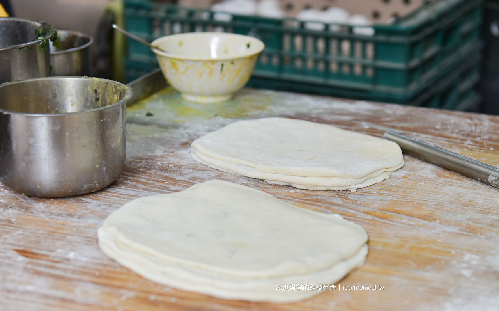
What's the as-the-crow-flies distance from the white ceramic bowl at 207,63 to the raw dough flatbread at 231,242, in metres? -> 0.353 meters.
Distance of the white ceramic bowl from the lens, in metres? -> 0.952 meters.
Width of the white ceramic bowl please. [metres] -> 0.137 meters.
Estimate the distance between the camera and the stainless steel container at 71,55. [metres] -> 0.914 meters.
